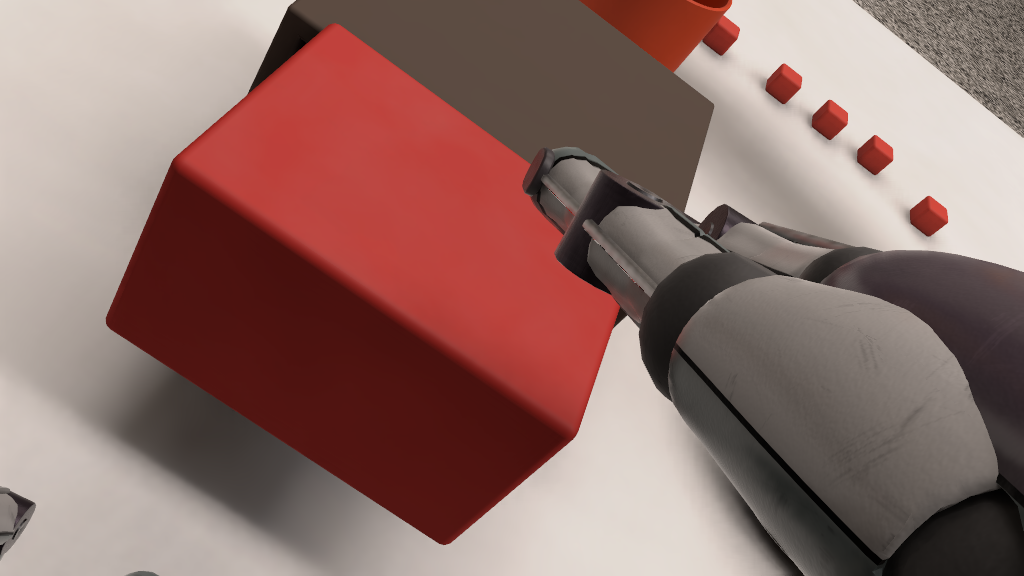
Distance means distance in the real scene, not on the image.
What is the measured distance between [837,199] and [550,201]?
75.7 centimetres

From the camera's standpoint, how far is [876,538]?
0.267 ft

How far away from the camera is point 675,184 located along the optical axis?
42.4cm

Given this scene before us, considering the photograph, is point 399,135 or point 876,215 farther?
point 876,215

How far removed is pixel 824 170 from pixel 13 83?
69.7 cm

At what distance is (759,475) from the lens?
0.319 feet

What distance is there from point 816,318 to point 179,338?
0.262m

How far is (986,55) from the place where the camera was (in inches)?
198.97

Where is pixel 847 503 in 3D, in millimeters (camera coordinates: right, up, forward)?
(30, -20, 85)

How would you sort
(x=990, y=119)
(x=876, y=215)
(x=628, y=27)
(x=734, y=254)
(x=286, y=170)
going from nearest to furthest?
(x=734, y=254), (x=286, y=170), (x=628, y=27), (x=876, y=215), (x=990, y=119)

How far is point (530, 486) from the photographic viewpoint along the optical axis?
0.475 m

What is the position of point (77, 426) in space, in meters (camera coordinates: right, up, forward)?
(-0.172, -0.055, 0.371)

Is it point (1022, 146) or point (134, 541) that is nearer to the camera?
point (134, 541)

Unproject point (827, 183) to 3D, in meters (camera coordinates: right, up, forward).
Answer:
(0.296, 0.098, 0.881)

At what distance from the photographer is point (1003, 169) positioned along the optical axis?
118.6cm

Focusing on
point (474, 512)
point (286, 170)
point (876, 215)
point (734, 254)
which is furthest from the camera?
point (876, 215)

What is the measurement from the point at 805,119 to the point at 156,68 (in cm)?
65.5

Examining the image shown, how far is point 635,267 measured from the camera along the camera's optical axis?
0.136 metres

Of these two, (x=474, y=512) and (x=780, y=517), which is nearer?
(x=780, y=517)

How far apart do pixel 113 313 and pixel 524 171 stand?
0.156 meters

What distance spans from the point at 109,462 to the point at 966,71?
5.049 metres

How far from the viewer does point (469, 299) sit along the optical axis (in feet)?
0.988

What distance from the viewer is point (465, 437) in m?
0.306
